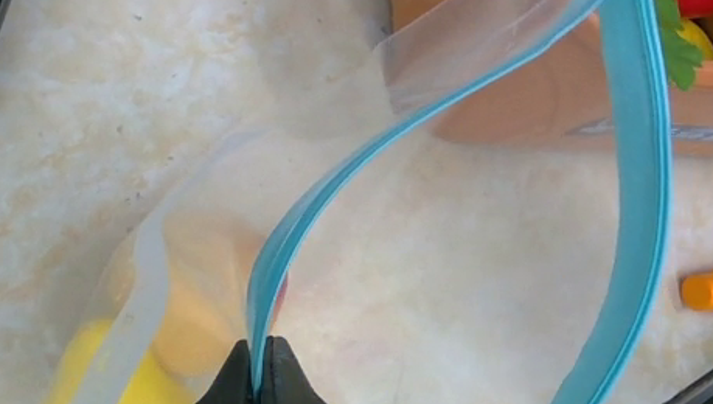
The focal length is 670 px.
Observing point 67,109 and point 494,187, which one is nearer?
point 67,109

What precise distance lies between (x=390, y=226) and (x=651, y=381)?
0.214 meters

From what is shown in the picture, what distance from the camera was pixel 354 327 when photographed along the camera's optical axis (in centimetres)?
39.4

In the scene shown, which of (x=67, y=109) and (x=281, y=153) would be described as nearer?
(x=67, y=109)

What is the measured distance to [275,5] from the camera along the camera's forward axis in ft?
1.380

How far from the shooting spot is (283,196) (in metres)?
0.380

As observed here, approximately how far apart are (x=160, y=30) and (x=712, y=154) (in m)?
0.385

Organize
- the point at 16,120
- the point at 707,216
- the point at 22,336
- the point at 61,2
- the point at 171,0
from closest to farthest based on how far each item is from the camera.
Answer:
the point at 22,336
the point at 16,120
the point at 61,2
the point at 171,0
the point at 707,216

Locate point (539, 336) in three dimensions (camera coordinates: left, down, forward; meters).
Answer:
(-0.116, 0.087, 0.445)

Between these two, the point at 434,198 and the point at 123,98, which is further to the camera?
the point at 434,198

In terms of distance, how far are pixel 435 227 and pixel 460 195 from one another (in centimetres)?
2.9

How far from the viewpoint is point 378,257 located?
1.346 ft

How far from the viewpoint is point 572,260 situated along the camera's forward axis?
1.535 ft

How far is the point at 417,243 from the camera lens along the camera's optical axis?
0.423m

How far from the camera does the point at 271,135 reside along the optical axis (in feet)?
1.290

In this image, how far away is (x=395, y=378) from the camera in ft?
1.303

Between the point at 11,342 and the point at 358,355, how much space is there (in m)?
0.192

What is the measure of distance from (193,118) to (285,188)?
67 millimetres

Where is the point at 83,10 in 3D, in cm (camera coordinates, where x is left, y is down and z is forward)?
(15.4, -10.8, 37.1)

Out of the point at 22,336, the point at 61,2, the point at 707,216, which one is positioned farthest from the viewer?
the point at 707,216

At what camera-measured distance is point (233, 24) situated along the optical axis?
407 mm

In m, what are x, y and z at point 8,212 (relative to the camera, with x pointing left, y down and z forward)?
(0.181, 0.004, 0.329)

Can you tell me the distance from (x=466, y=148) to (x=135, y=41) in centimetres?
21.7
